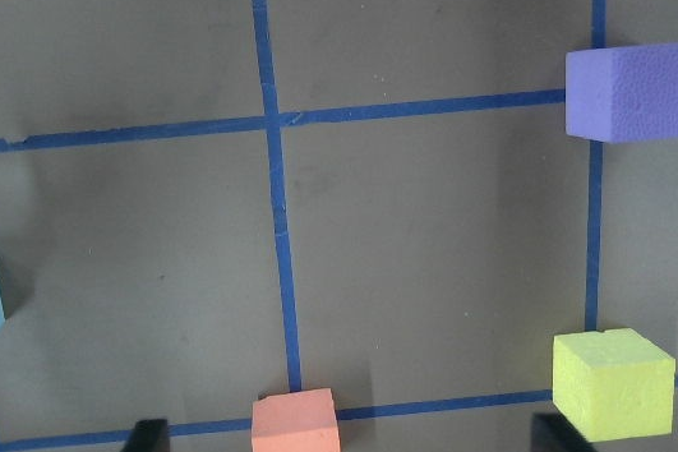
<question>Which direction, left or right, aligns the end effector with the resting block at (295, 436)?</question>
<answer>Left</answer>
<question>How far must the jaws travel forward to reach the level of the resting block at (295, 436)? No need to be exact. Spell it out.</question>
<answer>Twenty-four centimetres</answer>
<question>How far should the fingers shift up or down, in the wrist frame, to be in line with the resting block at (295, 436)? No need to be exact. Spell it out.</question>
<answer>Down twelve centimetres</answer>
